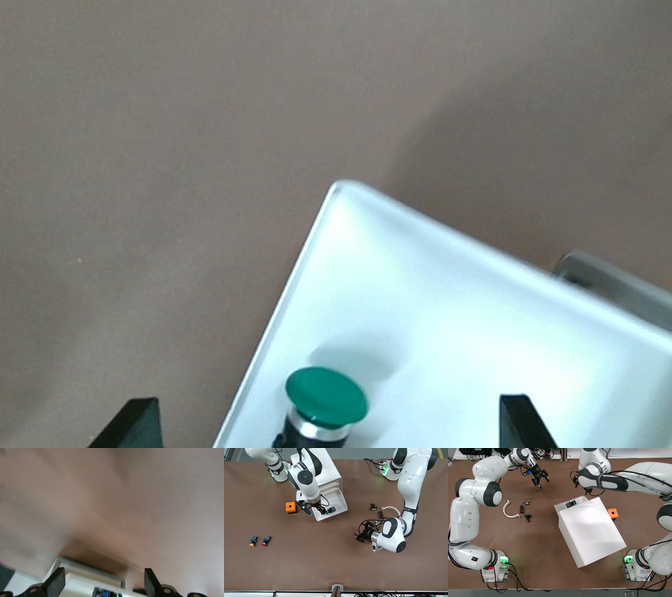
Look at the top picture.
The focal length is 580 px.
Only counting the approach direction, the button at (313,435) is forward of the fingertip plane by 8 cm.
You point straight at the button at (313,435) after moving 1 cm left and 5 cm down.
